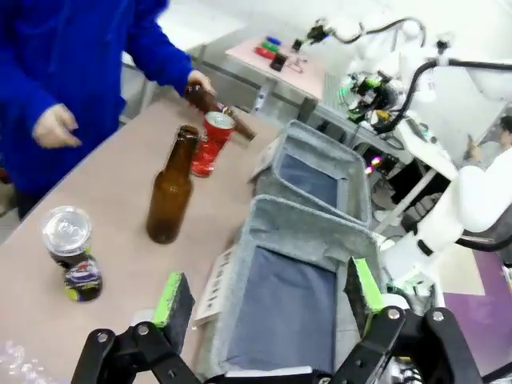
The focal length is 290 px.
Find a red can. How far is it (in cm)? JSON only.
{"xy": [219, 126], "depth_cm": 49.1}
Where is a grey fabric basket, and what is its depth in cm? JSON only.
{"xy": [301, 143], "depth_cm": 73.9}
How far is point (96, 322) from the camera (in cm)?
30.1
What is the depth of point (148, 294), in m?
0.36
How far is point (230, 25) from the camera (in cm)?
196.9
